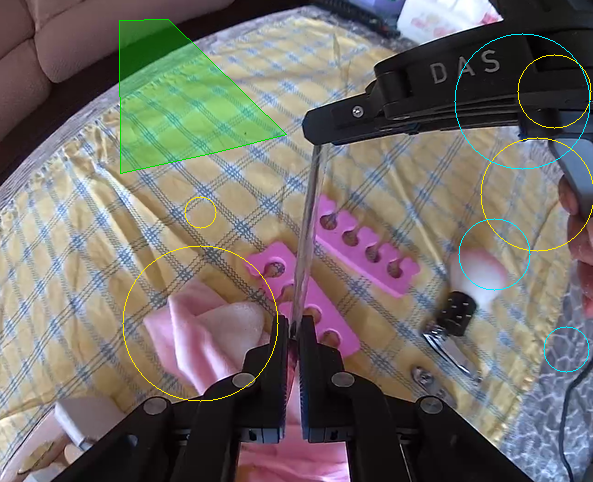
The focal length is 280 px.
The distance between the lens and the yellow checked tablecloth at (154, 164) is 221 mm.
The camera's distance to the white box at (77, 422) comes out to 90 mm.
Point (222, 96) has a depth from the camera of 262 mm.
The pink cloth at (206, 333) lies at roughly 146 mm from the camera.
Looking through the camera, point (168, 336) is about 140 mm away.
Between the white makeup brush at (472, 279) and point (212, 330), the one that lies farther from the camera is the white makeup brush at (472, 279).
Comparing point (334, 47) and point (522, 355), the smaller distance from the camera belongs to point (522, 355).
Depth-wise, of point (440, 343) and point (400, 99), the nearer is point (400, 99).
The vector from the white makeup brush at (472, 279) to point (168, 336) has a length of 205 mm.
